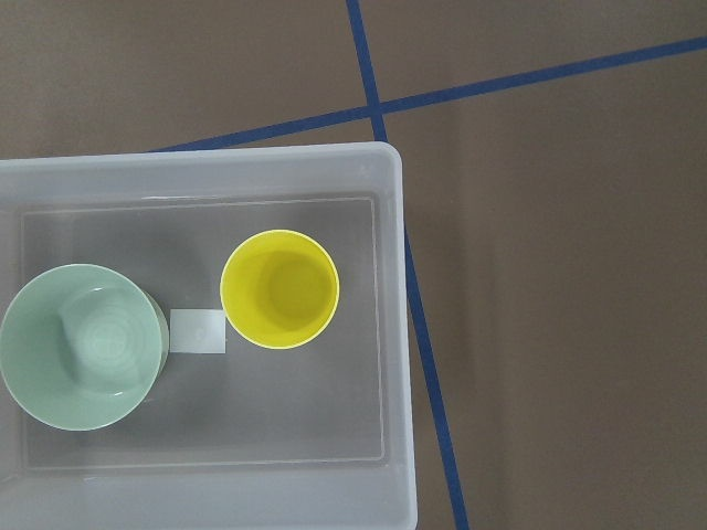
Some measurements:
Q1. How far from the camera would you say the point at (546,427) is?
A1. 39.9 centimeters.

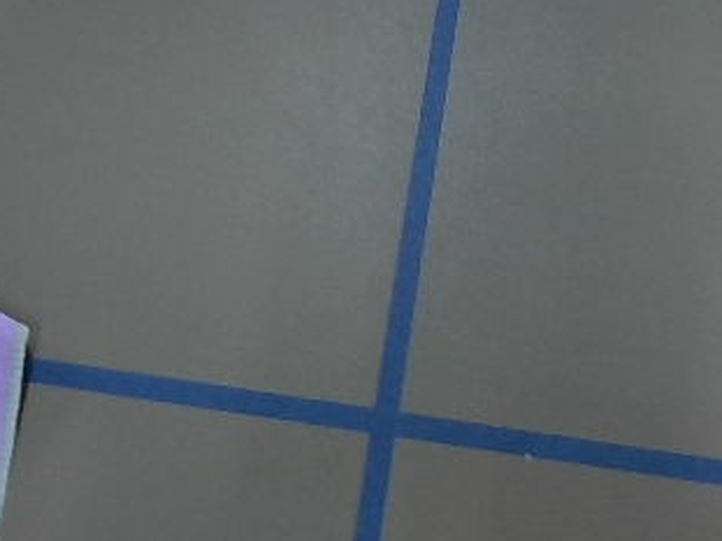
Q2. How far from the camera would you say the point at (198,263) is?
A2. 44.5 centimeters.

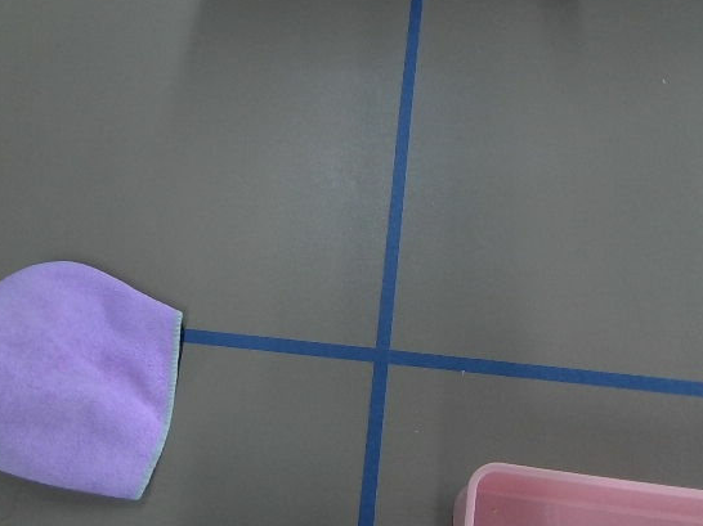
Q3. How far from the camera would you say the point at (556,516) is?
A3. 37.6 centimeters.

